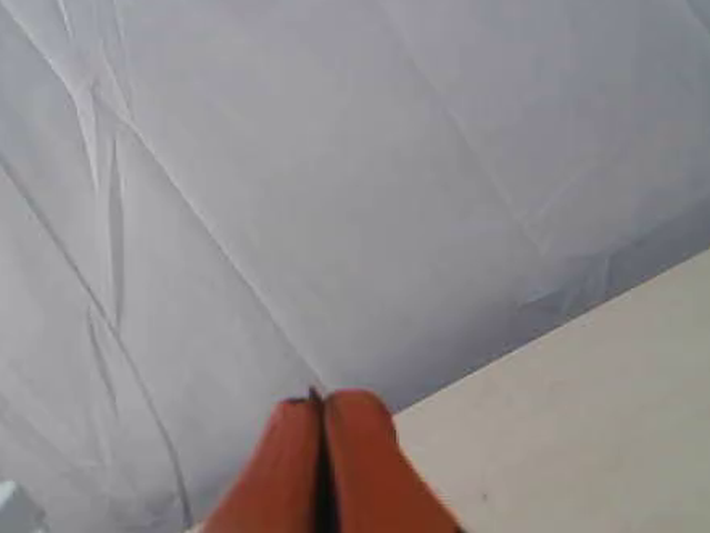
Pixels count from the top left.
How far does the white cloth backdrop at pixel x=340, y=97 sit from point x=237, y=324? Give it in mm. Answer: 244 mm
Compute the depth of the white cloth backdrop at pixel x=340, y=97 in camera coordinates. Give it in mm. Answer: 698 mm
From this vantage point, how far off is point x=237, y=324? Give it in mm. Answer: 777 mm
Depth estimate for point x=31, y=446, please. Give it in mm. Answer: 830 mm
